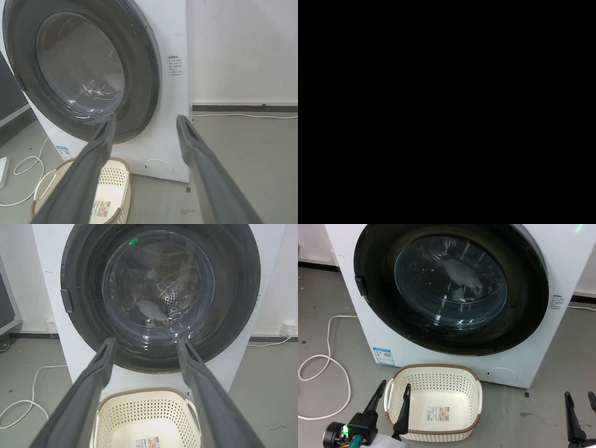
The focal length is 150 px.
- depth check: point [153, 173] vs the door at [81, 68], which is farther
Reply in plain English.
- It would be point [153, 173].
- depth check: point [15, 215] vs point [253, 15], which is farther
Reply in plain English.
- It would be point [253, 15].
- depth check: point [16, 112] vs point [61, 17], which is farther
Reply in plain English.
- It would be point [16, 112].
- depth check: point [169, 31] vs point [206, 102], which is farther
Reply in plain English.
- It would be point [206, 102].
- What is the Euclidean distance between the door at [81, 68] and point [153, 173]? Answer in centimeters. Reply in plain English.
- They're about 46.6 cm apart.
